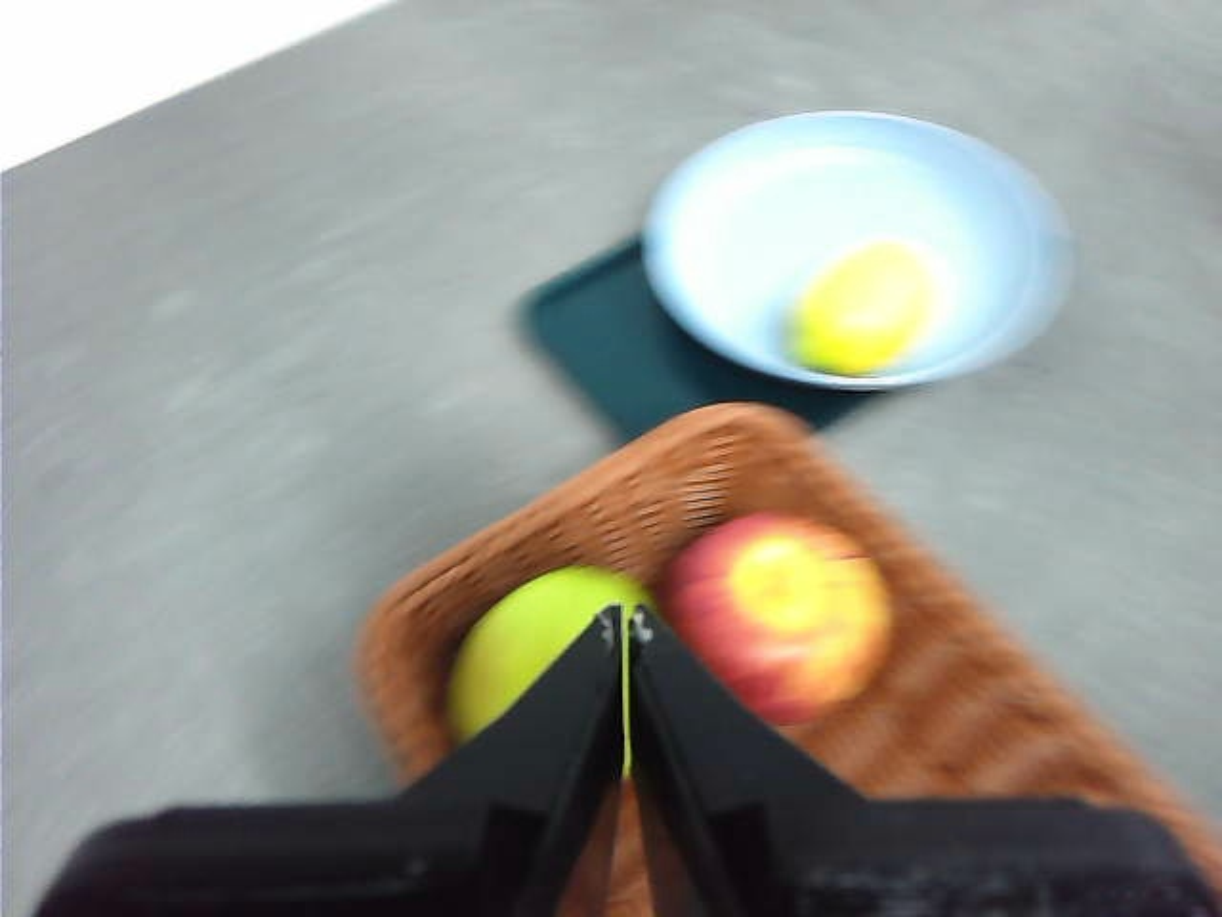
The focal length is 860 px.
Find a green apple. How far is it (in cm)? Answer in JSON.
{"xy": [531, 625], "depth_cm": 29.9}
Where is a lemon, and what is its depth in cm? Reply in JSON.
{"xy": [867, 306], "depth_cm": 41.3}
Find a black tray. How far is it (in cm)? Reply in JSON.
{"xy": [600, 323], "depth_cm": 47.9}
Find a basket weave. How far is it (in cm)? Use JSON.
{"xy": [961, 717], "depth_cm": 31.5}
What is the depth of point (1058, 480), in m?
0.41
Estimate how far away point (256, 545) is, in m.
0.42
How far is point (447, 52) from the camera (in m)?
0.64
